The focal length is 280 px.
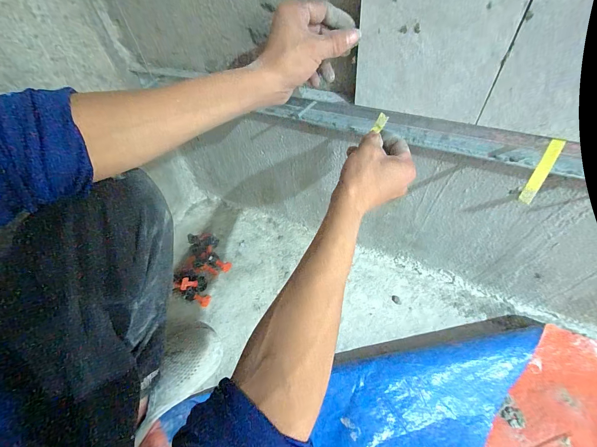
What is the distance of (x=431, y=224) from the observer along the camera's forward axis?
1.707 feet

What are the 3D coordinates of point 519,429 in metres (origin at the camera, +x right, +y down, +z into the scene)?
(0.355, 0.331, 0.457)

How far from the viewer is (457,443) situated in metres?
0.444

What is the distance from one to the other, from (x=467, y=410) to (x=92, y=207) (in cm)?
60.3

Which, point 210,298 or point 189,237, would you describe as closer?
point 210,298

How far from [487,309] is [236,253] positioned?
565 millimetres

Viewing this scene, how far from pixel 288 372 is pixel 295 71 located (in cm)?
28.5

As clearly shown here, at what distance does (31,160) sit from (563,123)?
512mm

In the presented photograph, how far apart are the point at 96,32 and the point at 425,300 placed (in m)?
0.795

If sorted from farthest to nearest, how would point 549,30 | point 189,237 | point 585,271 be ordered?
1. point 189,237
2. point 585,271
3. point 549,30

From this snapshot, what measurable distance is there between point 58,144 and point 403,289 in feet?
2.004

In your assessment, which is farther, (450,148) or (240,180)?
(240,180)

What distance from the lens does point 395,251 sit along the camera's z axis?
62.2 centimetres

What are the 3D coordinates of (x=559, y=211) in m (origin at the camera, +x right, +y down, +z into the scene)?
(0.358, -0.016, 0.391)

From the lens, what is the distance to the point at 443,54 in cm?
30.0

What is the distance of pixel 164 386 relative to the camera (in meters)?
0.490

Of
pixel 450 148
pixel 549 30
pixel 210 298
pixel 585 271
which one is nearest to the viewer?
pixel 549 30

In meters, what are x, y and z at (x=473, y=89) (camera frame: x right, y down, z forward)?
(0.191, -0.146, 0.310)

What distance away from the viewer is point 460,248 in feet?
1.726

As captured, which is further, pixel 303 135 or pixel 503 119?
pixel 303 135

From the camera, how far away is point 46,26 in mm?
429

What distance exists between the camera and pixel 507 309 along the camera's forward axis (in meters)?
0.571

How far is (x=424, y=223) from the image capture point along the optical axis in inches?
20.69
